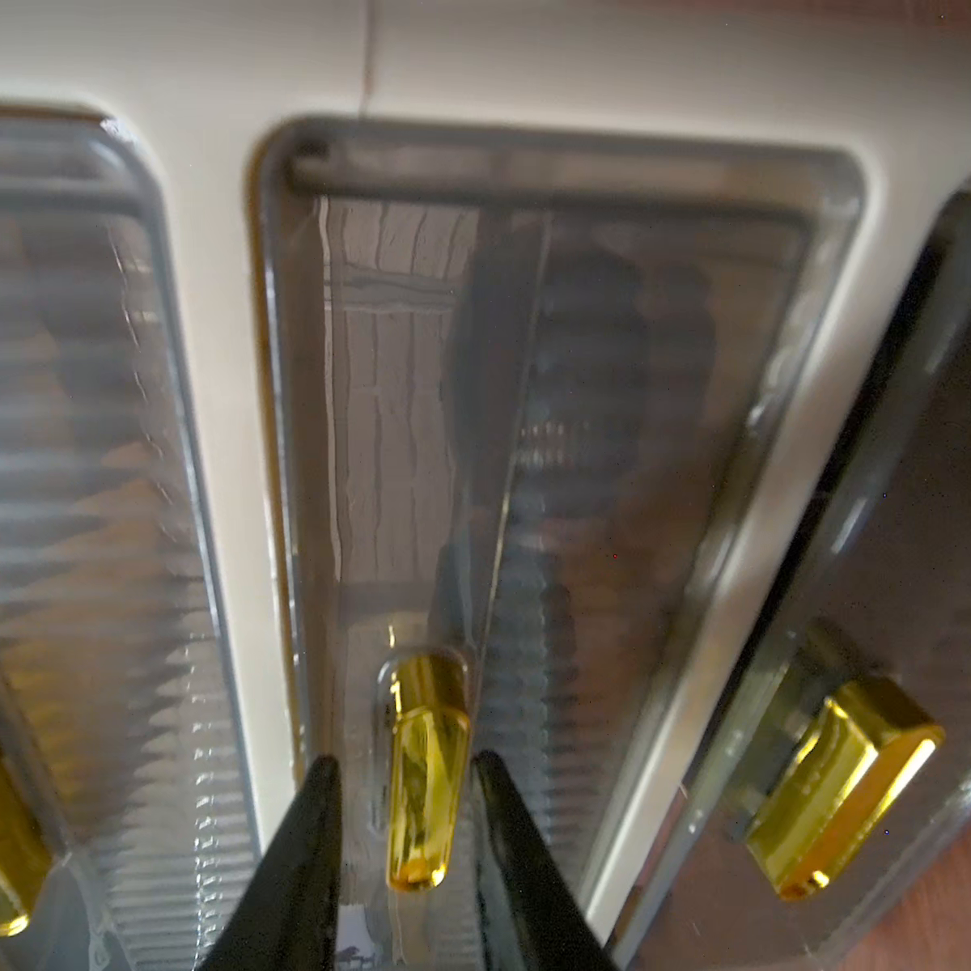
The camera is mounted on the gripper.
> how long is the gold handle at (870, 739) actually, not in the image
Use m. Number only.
0.044
